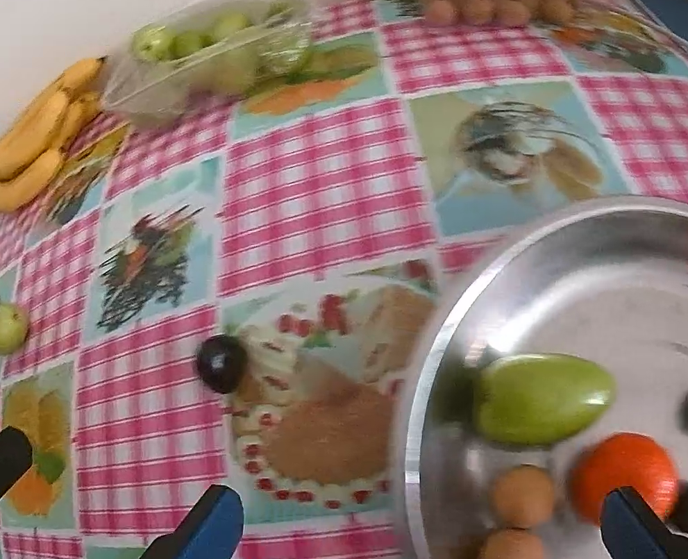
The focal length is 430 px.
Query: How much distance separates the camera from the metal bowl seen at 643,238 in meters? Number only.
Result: 0.163
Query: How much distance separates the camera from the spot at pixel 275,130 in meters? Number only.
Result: 0.285
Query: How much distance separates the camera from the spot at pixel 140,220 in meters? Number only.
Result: 0.288
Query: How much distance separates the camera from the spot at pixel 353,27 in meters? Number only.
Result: 0.342
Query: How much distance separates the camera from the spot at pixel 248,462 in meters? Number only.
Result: 0.187
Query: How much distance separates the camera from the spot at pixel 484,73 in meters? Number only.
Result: 0.262
